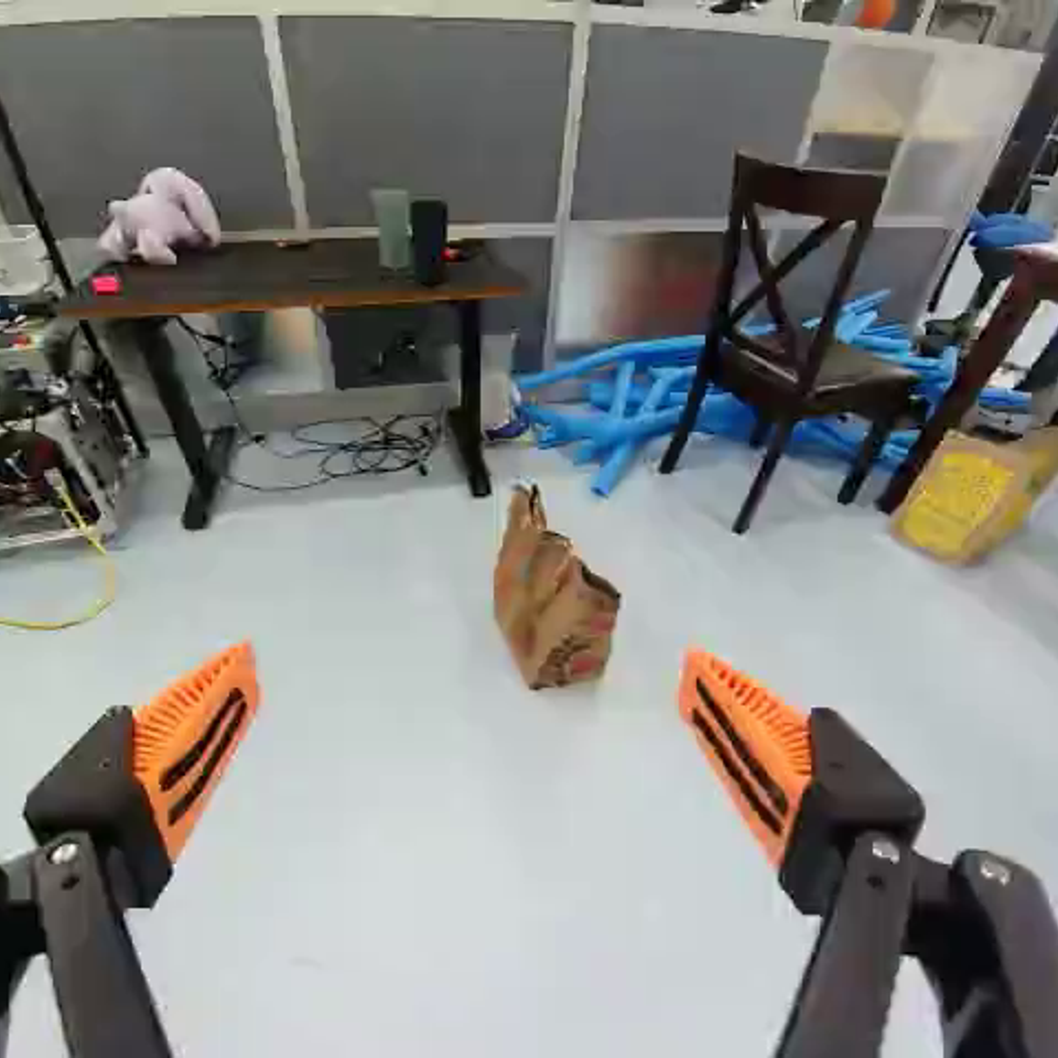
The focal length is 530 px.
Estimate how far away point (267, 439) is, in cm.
198.9
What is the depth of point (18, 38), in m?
1.290
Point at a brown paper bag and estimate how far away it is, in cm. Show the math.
Position in the image: (554, 611)
Edge pixels: (509, 512), (592, 678)
Span in pixels = √((592 − 509)² + (678 − 512)²) = 186 px
Actual span ≈ 41.5 cm
Depth = focal length × actual span / span in pixels = 530 × 41.5 / 186 = 118.3 cm
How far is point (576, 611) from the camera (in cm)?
101.4
